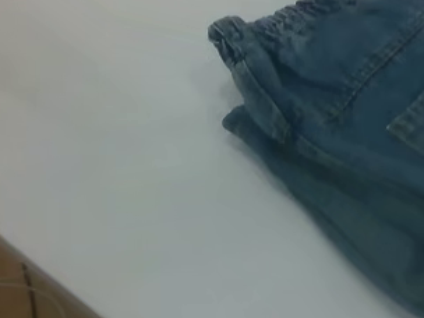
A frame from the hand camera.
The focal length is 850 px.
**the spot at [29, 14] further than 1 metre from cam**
no

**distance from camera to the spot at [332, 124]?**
I'd say 0.457 metres.

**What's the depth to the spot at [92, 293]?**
It's roughly 0.469 metres from the lens.

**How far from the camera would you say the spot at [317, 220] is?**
Its depth is about 0.462 metres.

